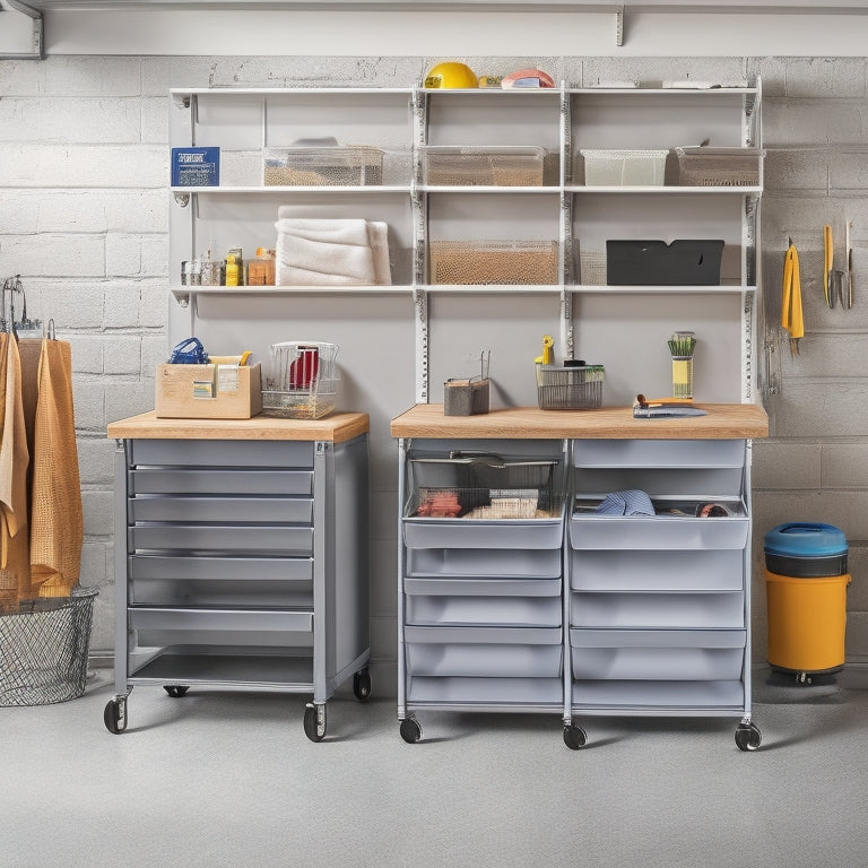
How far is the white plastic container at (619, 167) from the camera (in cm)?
395.3
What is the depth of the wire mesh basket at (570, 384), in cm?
388.3
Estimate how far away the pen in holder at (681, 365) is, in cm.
407.0
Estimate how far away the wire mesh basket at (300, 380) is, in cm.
391.6
